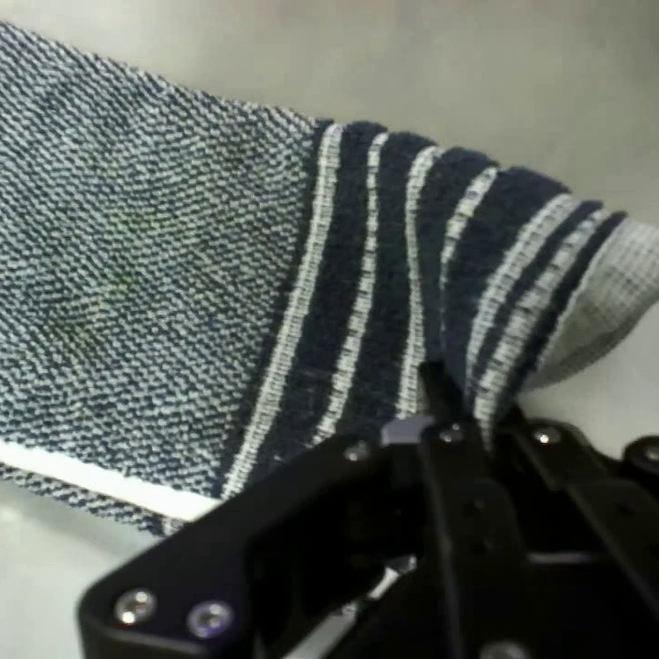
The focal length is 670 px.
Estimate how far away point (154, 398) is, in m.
0.215
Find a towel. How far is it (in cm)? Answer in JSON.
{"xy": [120, 277], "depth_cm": 21.8}
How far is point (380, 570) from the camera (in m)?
0.125
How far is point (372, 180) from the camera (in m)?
0.210
